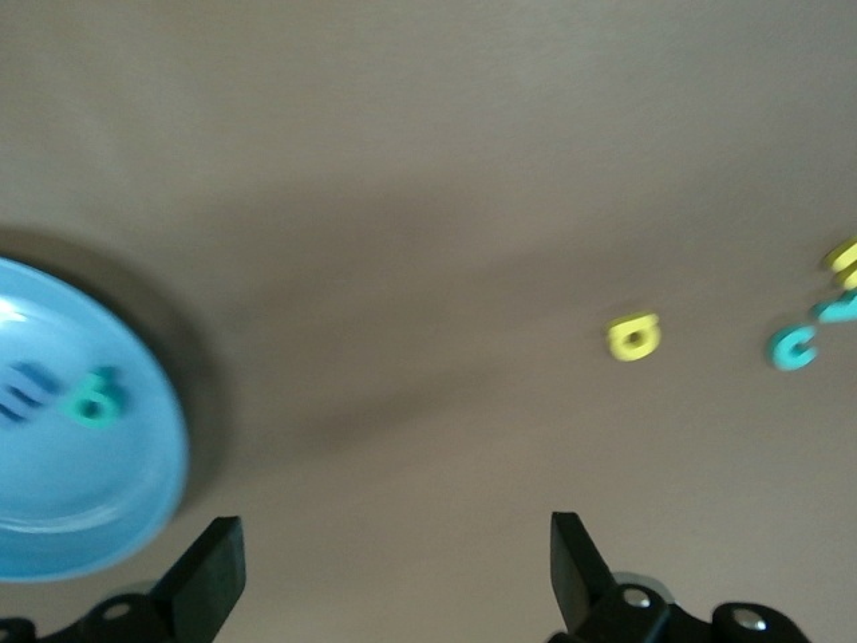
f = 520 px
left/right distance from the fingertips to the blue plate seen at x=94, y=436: Left: 0.184 meters.
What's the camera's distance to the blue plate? 0.295 meters.
